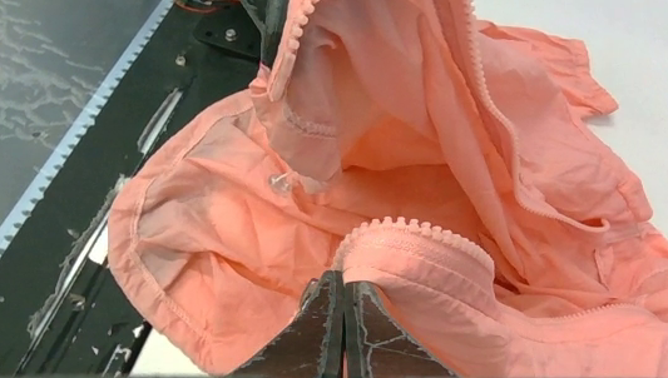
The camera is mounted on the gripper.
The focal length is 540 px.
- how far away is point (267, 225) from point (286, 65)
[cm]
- 25.5 cm or so.
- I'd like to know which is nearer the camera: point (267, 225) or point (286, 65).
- Point (286, 65), it seems.
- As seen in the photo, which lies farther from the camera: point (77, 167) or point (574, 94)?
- Point (574, 94) is the farther one.
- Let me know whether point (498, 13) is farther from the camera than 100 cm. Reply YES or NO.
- NO
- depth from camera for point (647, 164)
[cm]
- Its depth is about 50.7 cm.
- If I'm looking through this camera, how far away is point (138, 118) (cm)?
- Around 46.0 cm.
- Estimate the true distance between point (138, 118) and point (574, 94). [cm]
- Around 40.1 cm, point to point.
